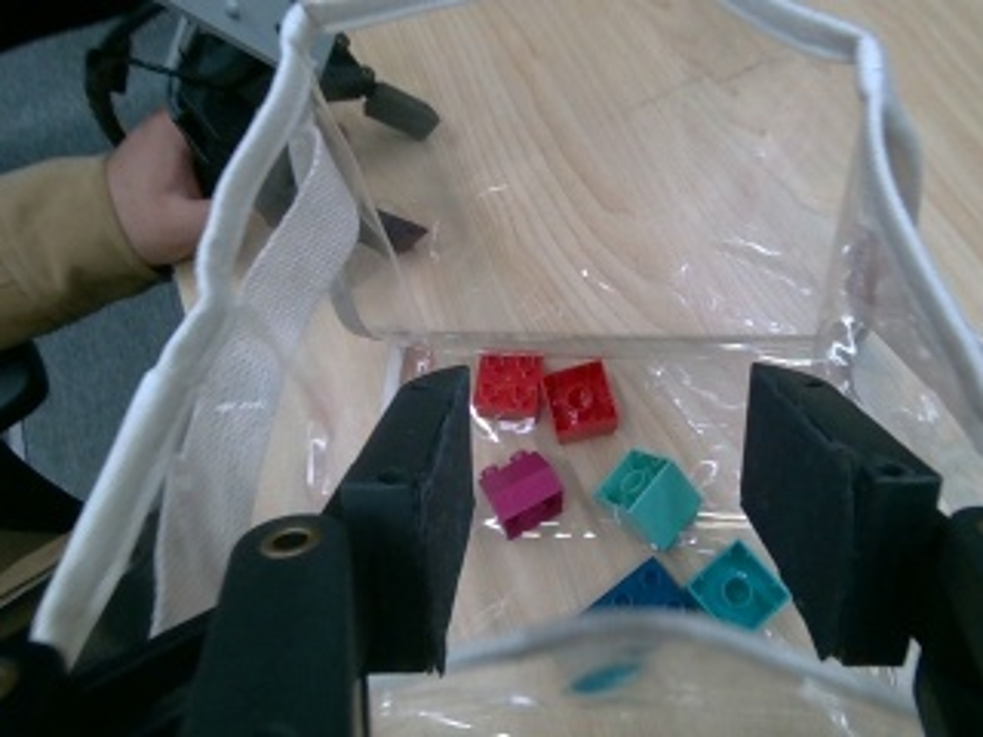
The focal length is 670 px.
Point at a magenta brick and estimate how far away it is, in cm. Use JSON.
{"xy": [520, 492], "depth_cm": 29.3}
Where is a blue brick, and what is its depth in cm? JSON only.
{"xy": [643, 591], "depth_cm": 30.0}
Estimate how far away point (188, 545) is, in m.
0.174
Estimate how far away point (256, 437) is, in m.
0.206
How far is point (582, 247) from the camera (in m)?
0.376
